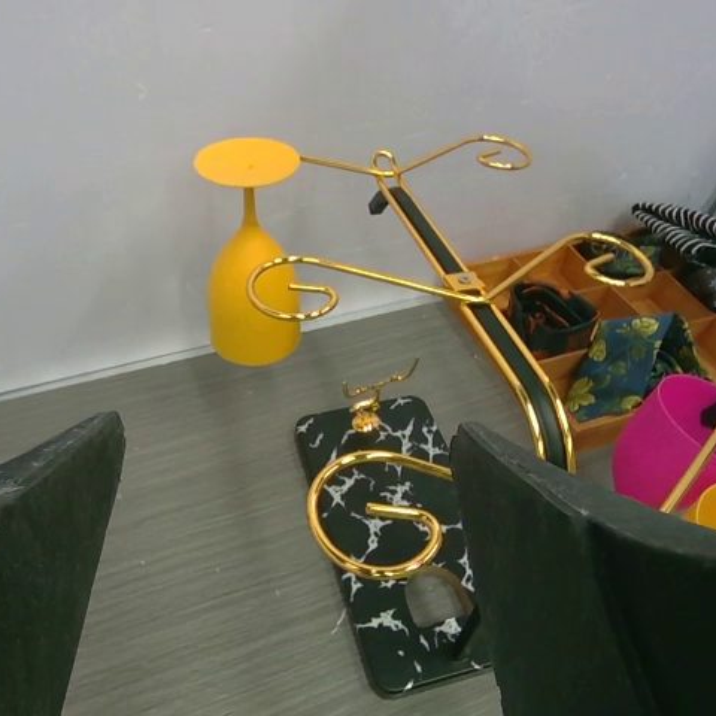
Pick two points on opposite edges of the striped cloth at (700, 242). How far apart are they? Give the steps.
True size ≈ 5.0 cm
Opposite edges: (696, 258), (709, 217)
Apparent size = √((709 - 696)² + (258 - 217)²) = 43 px
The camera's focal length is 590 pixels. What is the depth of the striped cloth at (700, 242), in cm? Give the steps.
Depth = focal length × true size / apparent size = 590 × 5.0 / 43 = 68.6 cm
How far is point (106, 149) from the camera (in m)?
0.51
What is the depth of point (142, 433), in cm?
60.4
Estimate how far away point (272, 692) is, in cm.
44.1
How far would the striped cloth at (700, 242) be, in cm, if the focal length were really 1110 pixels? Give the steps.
Depth = focal length × true size / apparent size = 1110 × 5.0 / 43 = 129.1 cm
